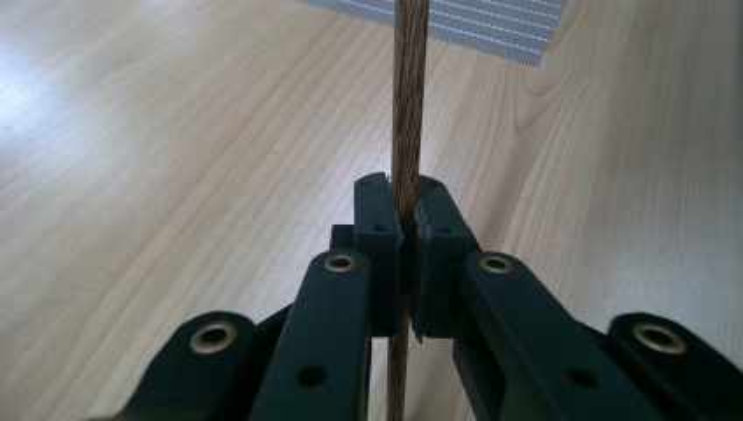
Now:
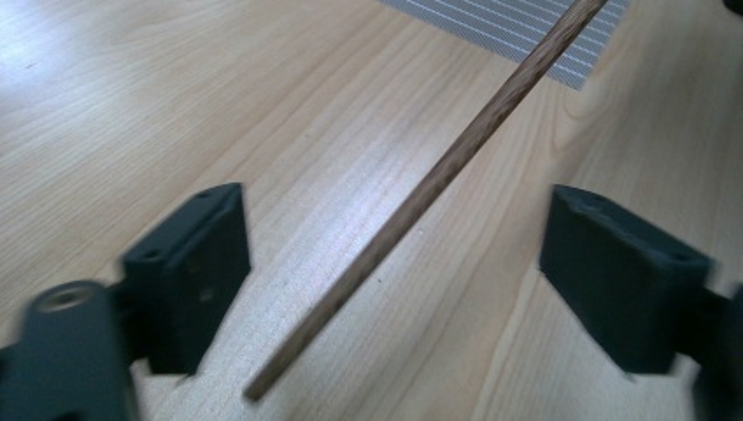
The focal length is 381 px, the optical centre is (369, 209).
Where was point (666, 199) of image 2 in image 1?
[633, 160]
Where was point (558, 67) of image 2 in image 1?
[513, 46]
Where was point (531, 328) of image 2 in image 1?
hidden
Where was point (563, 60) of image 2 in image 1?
[517, 39]
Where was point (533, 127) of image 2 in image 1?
[495, 110]
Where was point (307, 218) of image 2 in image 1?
[283, 232]
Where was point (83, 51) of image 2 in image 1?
[57, 106]
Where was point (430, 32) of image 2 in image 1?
[385, 33]
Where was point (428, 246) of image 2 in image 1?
hidden
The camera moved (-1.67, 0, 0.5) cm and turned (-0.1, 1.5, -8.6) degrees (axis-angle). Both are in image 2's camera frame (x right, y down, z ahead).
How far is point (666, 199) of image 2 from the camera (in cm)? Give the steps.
In image 1: (633, 160)
Lens distortion: small
Without the rotation = (633, 160) rotated by (0.1, -1.5, 8.6) degrees = (623, 199)
Shift in x = 623 − 666 = -43 px
Pixels from centre = 623 − 369 = 254 px
Depth = (focal length × move right − pixels from centre × move ahead) / shift = (381 × (-1.67) − 254 × 0.5) / (-43) = (-636.27 − 127) / (-43) = -763.27 / (-43) = 17.8 cm
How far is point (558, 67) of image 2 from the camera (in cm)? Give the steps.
In image 1: (513, 46)
Lens distortion: small
Without the rotation = (513, 46) rotated by (0.1, -1.5, 8.6) degrees = (524, 69)
Shift in x = 524 − 558 = -34 px
Pixels from centre = 524 − 369 = 155 px
Depth = (focal length × move right − pixels from centre × move ahead) / shift = (381 × (-1.67) − 155 × 0.5) / (-34) = (-636.27 − 77.5) / (-34) = -713.77 / (-34) = 21.0 cm
